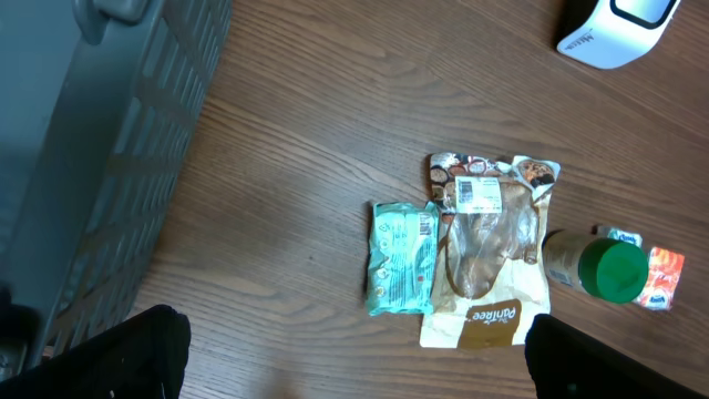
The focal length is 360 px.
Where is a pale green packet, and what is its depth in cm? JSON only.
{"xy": [404, 223], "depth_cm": 38.2}
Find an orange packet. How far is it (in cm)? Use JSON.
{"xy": [654, 299], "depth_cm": 45.2}
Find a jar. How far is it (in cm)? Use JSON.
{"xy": [596, 264], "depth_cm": 36.6}
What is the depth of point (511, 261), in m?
0.407
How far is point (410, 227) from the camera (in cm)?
38.4
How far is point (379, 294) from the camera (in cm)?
37.3
